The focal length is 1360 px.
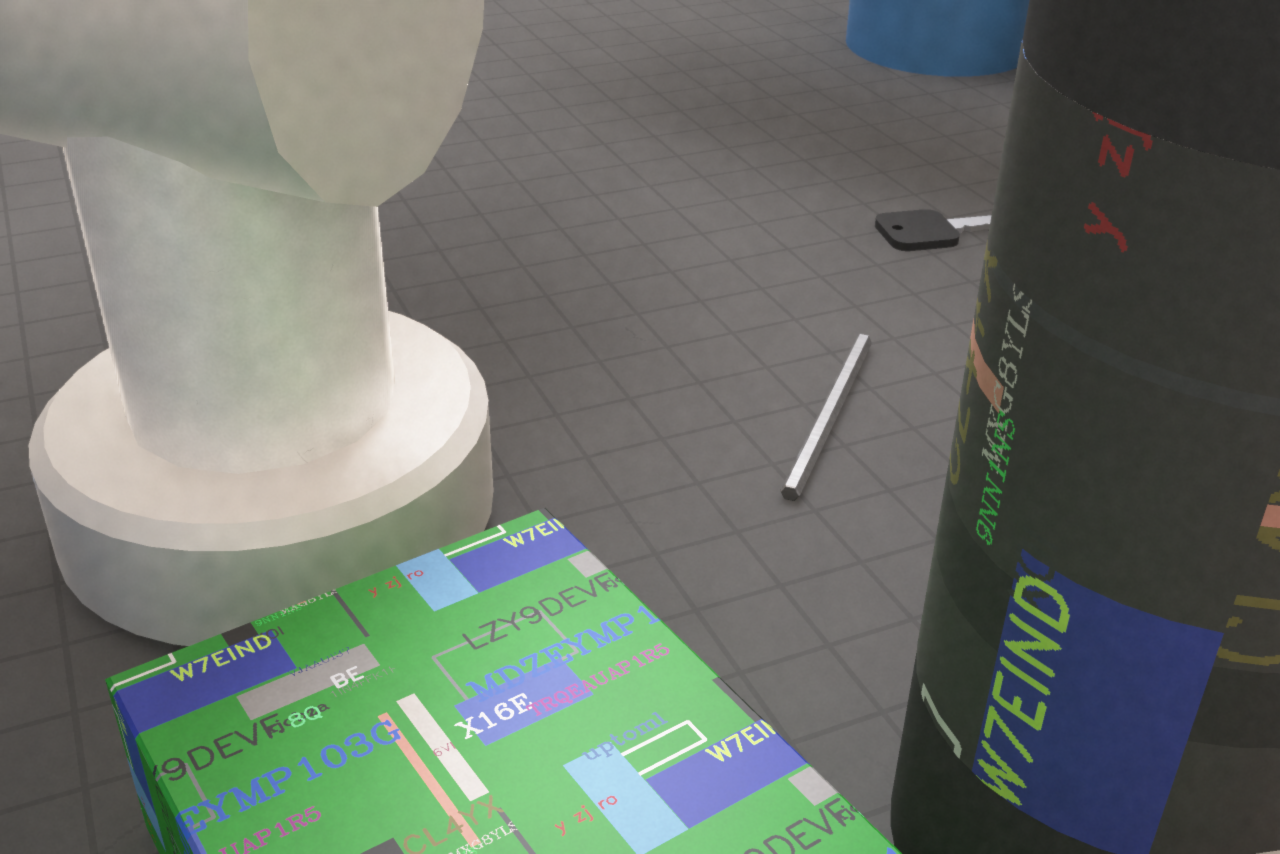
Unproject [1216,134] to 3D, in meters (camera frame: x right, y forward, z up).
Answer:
(0.064, 0.149, 0.032)

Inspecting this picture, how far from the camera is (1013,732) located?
20.8 centimetres

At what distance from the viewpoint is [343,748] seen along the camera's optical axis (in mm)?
222

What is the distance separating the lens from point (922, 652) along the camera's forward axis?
0.234 meters

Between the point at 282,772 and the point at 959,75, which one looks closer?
the point at 282,772

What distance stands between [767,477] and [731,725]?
134 millimetres

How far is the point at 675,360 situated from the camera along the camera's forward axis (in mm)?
404

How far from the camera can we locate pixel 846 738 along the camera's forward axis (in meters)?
0.279

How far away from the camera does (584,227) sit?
1.569 feet

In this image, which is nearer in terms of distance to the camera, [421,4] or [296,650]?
[296,650]

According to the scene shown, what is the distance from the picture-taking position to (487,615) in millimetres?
249

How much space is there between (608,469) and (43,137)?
15.7cm

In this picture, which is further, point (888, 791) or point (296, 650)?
point (888, 791)

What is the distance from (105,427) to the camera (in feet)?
1.008

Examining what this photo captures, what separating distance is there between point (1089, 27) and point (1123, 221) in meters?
0.023

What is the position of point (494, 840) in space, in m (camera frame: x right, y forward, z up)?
(-0.022, 0.207, -0.063)

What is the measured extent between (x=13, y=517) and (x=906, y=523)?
0.728 ft

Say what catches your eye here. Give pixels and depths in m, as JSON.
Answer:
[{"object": "key", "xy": [925, 229], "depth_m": 0.474}]
